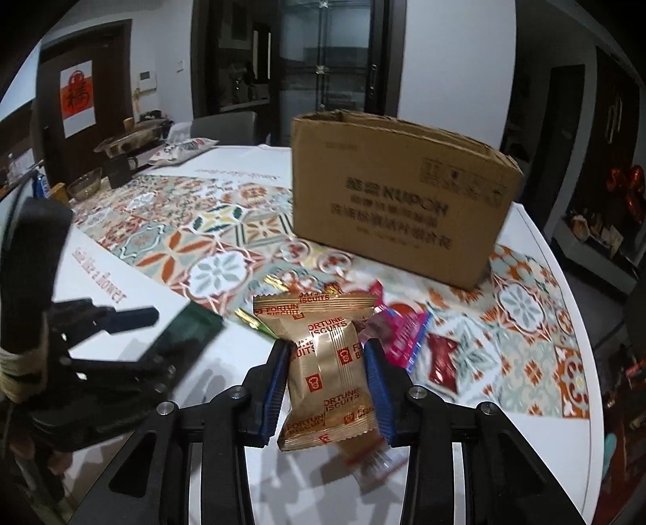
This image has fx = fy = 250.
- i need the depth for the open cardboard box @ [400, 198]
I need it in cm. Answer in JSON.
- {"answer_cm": 22.1}
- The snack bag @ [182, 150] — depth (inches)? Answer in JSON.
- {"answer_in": 23.4}
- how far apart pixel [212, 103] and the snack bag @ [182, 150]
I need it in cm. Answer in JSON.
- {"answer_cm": 147.4}
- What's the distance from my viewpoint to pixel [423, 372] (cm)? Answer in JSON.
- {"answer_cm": 18.5}
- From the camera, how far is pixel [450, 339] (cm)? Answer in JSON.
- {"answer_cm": 19.0}
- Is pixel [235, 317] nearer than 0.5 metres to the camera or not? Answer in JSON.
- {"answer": true}
